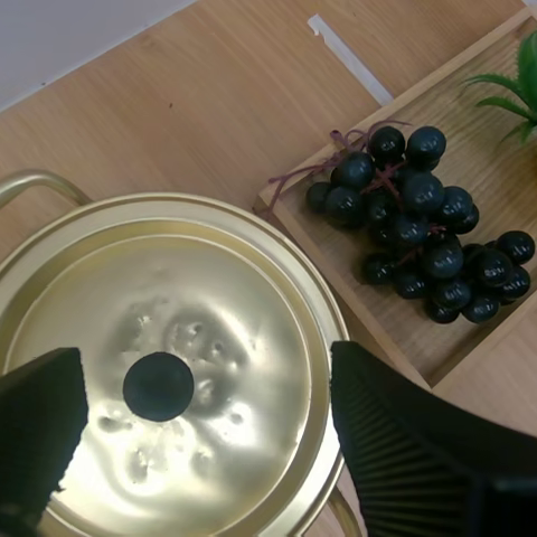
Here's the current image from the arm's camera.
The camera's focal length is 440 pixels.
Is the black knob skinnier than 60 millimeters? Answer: Yes
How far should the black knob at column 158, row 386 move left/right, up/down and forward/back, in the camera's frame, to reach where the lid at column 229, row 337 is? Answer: Right: 24 millimeters, up: 13 millimeters, forward: 34 millimeters
